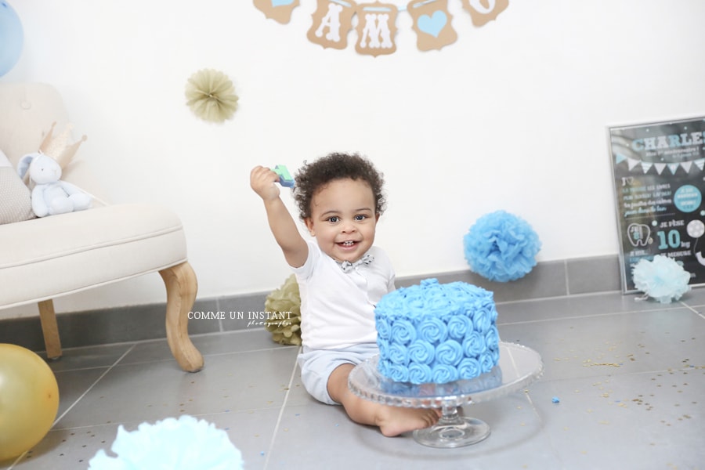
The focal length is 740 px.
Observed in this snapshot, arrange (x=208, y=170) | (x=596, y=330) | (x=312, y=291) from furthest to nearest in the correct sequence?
(x=208, y=170), (x=596, y=330), (x=312, y=291)

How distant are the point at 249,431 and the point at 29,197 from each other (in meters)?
0.93

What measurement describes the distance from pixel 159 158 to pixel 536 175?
4.05ft

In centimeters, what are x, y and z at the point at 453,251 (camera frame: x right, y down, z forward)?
(34, 6, 245)

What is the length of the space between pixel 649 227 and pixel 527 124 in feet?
1.71

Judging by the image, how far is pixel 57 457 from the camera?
154 cm

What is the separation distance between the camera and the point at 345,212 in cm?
169

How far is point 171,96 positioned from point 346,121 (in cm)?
57

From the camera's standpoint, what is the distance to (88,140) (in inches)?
94.6

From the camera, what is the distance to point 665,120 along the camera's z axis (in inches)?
93.0

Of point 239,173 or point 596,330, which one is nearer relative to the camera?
point 596,330

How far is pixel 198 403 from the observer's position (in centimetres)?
180

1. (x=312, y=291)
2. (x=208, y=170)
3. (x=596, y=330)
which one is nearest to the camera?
(x=312, y=291)

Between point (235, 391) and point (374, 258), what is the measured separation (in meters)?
0.49

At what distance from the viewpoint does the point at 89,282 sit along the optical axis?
1.72 meters

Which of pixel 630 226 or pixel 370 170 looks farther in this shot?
pixel 630 226

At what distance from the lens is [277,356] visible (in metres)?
2.15

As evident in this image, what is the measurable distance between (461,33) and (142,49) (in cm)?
102

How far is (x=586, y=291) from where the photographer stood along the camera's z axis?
245 centimetres

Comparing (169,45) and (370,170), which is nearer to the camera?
(370,170)

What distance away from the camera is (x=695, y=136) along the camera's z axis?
7.77ft

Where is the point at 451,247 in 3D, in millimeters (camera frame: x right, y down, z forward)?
(330, 40, 2449)

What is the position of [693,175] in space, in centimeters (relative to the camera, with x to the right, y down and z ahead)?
(111, -19, 238)
